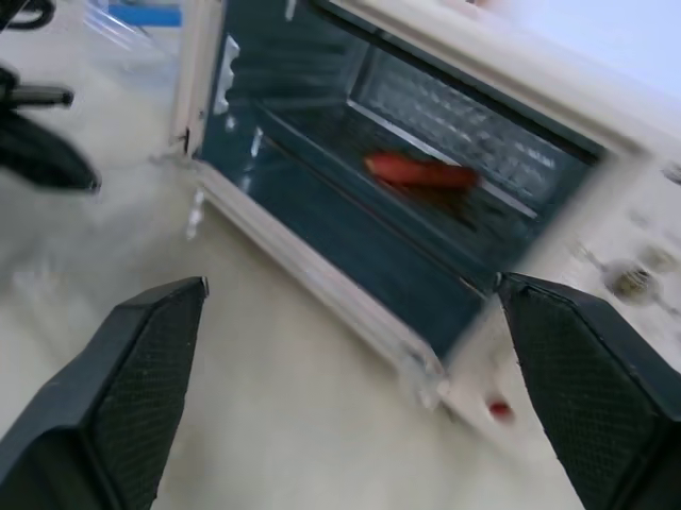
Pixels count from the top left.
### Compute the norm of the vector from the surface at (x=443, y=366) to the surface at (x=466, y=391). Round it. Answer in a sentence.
It comes to 0.02 m.

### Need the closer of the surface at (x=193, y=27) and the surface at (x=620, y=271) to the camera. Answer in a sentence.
The closer one is the surface at (x=620, y=271).

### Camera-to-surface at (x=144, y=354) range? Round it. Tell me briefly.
0.07 m, roughly.

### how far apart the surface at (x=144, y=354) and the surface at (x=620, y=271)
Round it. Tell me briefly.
Around 0.19 m, point to point.

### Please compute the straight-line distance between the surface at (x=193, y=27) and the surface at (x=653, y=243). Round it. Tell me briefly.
Somewhere around 0.29 m.

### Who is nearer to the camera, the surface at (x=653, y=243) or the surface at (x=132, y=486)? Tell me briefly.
Closer: the surface at (x=132, y=486)

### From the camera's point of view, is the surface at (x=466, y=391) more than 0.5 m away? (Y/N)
N

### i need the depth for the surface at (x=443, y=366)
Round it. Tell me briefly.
0.25 m from the camera.

